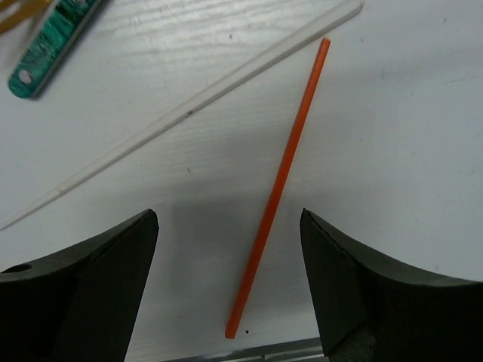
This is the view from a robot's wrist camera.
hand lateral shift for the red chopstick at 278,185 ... right: 2.7cm
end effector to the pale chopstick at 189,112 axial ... 4.4cm
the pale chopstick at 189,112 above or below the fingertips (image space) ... above
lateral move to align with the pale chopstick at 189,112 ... left: 2.1cm
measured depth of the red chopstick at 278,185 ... 16.8cm
